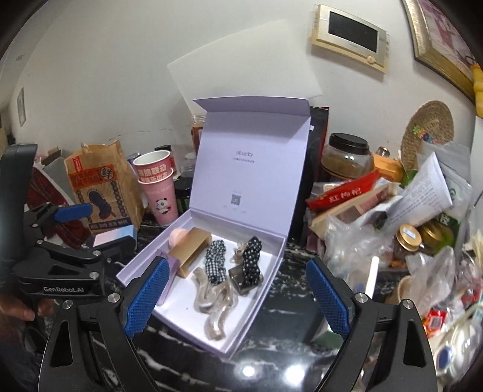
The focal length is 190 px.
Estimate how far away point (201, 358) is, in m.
0.20
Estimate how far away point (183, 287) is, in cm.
30.5
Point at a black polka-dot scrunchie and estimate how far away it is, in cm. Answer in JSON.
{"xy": [254, 247], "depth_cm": 30.3}
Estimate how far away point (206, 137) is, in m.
0.38
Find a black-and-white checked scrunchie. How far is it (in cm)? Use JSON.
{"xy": [215, 270], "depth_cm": 30.3}
